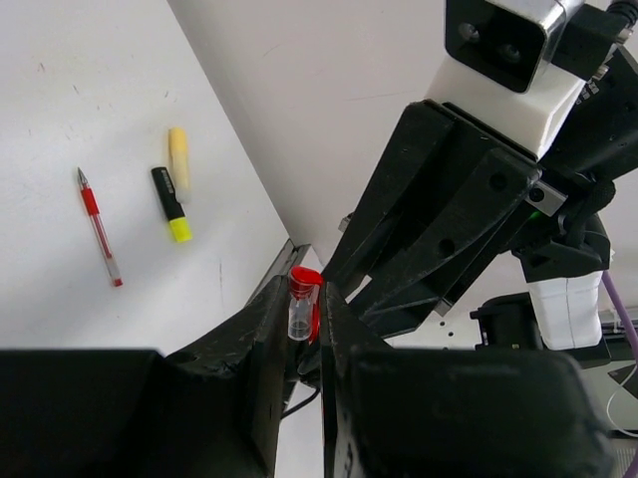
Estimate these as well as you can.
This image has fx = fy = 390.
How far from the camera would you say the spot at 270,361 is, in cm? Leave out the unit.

9.0

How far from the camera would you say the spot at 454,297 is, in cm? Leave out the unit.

20.9

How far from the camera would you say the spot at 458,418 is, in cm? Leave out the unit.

3.1

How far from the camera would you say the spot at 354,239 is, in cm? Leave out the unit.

17.5

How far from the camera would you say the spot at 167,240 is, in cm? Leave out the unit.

52.2

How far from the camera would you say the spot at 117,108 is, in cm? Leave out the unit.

49.4

